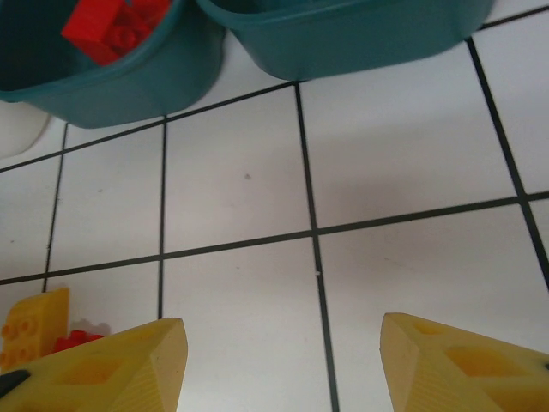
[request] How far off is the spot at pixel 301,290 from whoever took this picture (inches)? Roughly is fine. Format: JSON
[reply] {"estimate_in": 7}
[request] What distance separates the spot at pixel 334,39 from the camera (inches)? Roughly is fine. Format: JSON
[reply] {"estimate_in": 7}
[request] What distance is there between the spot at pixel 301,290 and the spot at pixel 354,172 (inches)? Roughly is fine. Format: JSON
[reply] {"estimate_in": 3}
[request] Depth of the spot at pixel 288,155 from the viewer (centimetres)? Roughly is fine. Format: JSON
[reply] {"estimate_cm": 20}
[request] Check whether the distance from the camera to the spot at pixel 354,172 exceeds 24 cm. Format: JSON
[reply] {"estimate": false}
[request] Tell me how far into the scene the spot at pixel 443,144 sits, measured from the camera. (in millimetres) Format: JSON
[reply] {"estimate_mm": 175}
